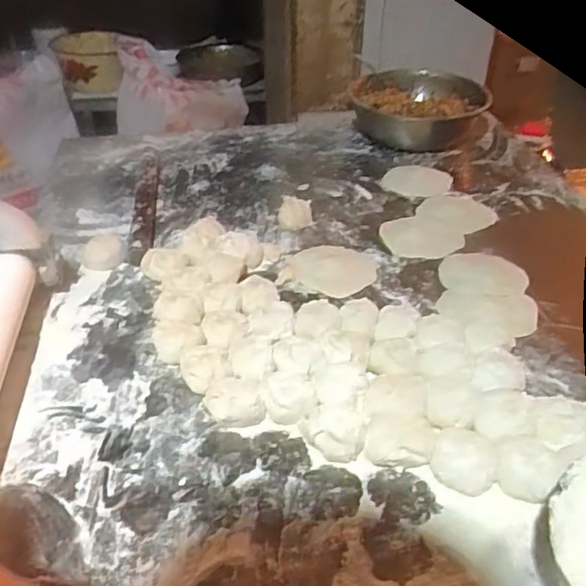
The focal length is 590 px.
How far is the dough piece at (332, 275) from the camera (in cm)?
72.3
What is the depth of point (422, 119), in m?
0.985
